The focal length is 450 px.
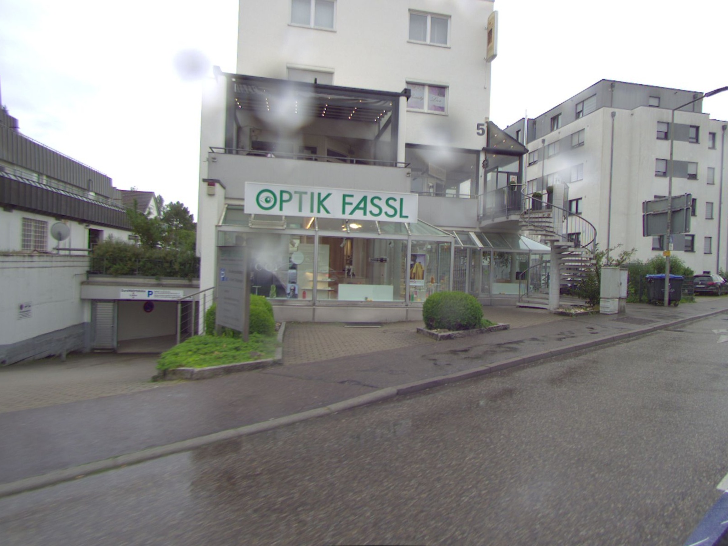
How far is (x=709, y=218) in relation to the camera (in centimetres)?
3668

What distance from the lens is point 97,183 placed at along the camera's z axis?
43.4 meters

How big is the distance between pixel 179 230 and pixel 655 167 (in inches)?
1367

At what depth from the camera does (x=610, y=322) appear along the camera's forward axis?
1214 centimetres

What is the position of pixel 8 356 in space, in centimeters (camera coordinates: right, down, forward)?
(-1093, 248, 1429)

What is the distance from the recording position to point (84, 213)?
2911 cm

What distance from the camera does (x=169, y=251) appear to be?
20608 mm

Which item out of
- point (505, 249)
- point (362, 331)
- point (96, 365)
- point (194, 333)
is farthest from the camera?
point (505, 249)

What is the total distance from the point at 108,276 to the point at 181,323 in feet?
47.1

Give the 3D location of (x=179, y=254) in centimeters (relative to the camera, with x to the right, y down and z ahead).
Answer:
(-822, -81, 2047)

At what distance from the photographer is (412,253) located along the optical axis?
15.8 m

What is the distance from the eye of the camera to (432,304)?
9.77 meters

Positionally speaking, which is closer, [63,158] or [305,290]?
[305,290]

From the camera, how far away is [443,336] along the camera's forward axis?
8.99m

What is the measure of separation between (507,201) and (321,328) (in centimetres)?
981

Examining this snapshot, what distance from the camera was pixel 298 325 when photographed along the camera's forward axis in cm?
1153

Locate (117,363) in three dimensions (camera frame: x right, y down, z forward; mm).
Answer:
(-8078, 2852, 15144)

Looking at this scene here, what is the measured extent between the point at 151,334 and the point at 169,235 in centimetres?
508

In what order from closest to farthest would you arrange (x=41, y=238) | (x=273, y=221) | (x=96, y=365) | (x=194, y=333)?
(x=194, y=333) → (x=273, y=221) → (x=96, y=365) → (x=41, y=238)

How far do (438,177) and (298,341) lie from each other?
649 inches

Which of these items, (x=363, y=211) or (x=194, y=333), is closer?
(x=194, y=333)

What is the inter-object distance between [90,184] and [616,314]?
1717 inches

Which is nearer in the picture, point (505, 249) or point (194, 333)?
point (194, 333)
